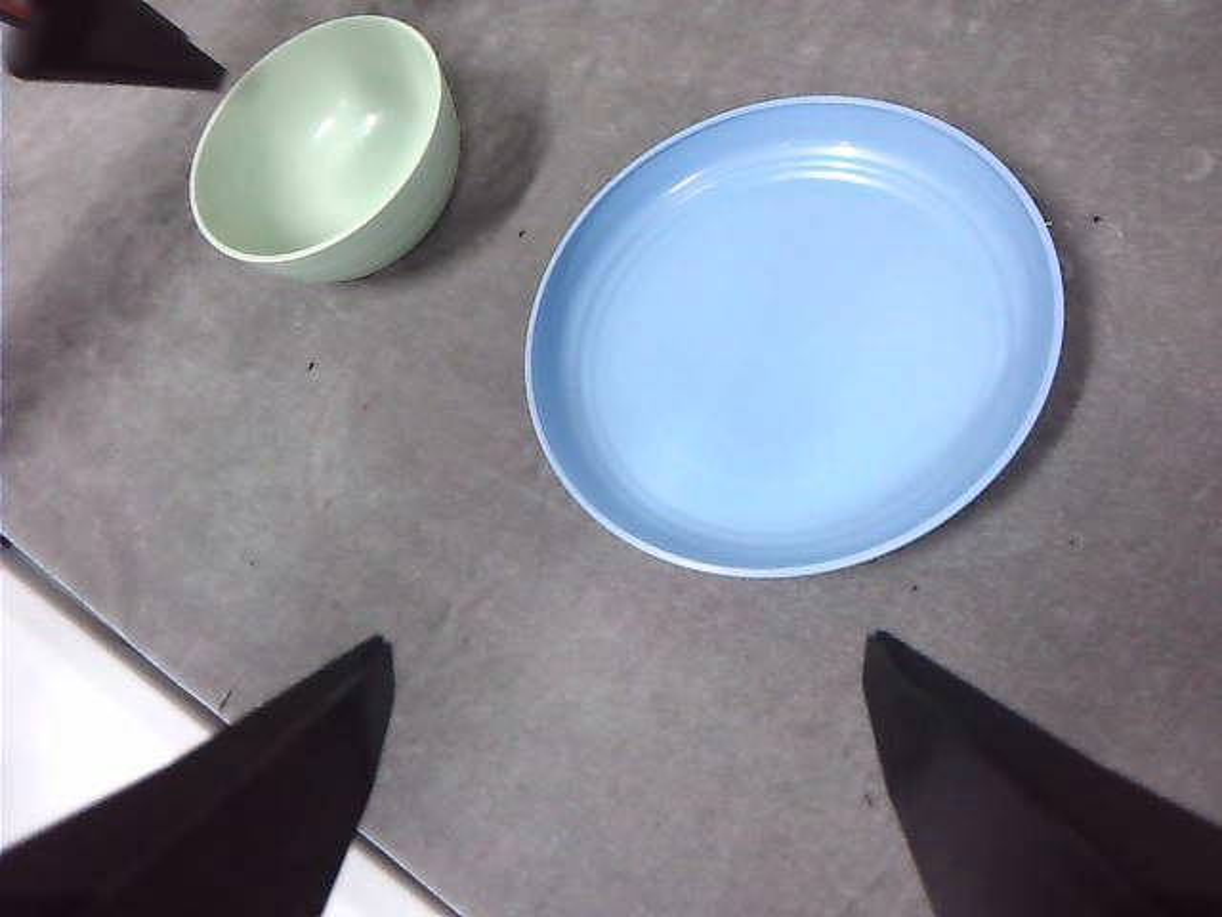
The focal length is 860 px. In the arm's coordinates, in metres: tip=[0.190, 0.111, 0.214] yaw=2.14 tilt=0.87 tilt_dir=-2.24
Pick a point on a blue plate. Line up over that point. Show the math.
Blue plate: at (795, 335)
Going straight down, the gripper lands at: (831, 777)
Gap right in the image ≈ 0.002 m
Gap up in the image ≈ 0.165 m
Image right, in the arm's axes = (cos(yaw), sin(yaw)) = (cos(2.14), sin(2.14)) = (-0.539, 0.842)
Image up, in the arm's axes = (-sin(yaw), cos(yaw)) = (-0.842, -0.539)
Move = gap right · image right + gap up · image up = 0.002 · (-0.539, 0.842) + 0.165 · (-0.842, -0.539) = (-0.140, -0.087) m
Goal = tip + move = (0.190, 0.111) + (-0.140, -0.087) = (0.050, 0.024) m
Distance to move = √((-0.140)² + (-0.087)²) = 0.165 m
Already lined up (within 0.02 m)? 0.165 ≥ 0.02, so no
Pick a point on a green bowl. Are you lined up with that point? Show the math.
Green bowl: at (325, 167)
Going straight down, the gripper lands at: (831, 777)
Gap right in the image ≈ -0.234 m
Gap up in the image ≈ 0.306 m
Image right, in the arm's axes = (cos(yaw), sin(yaw)) = (cos(2.14), sin(2.14)) = (-0.539, 0.842)
Image up, in the arm's axes = (-sin(yaw), cos(yaw)) = (-0.842, -0.539)
Move = gap right · image right + gap up · image up = -0.234 · (-0.539, 0.842) + 0.306 · (-0.842, -0.539) = (-0.132, -0.362) m
Goal = tip + move = (0.190, 0.111) + (-0.132, -0.362) = (0.058, -0.251) m
Distance to move = √((-0.132)² + (-0.362)²) = 0.385 m
Lined up (within 0.02 m)? 0.385 ≥ 0.02, so no
